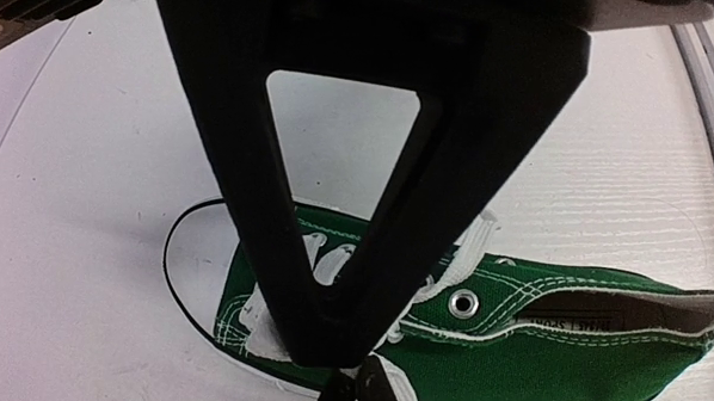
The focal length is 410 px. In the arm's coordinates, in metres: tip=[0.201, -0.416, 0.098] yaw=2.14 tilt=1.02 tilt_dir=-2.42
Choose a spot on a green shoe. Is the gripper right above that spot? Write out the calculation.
Green shoe: pixel (503, 333)
Spot straight below the gripper: (362, 367)
Gap right in the picture ≈ 0.039 m
Gap up in the picture ≈ 0.011 m
Picture right, in the arm's axes = (cos(yaw), sin(yaw)) = (cos(2.14), sin(2.14)) = (-0.539, 0.842)
Picture up, in the arm's axes = (-sin(yaw), cos(yaw)) = (-0.842, -0.539)
Move = gap right * picture right + gap up * picture up = 0.039 * (-0.539, 0.842) + 0.011 * (-0.842, -0.539) = (-0.030, 0.027) m
Target = tip + move = (0.201, -0.416) + (-0.030, 0.027) = (0.171, -0.389) m
Distance to move = sqrt((-0.030)^2 + 0.027^2) = 0.040 m
Lined up (within 0.02 m)? 0.040 >= 0.02, so no
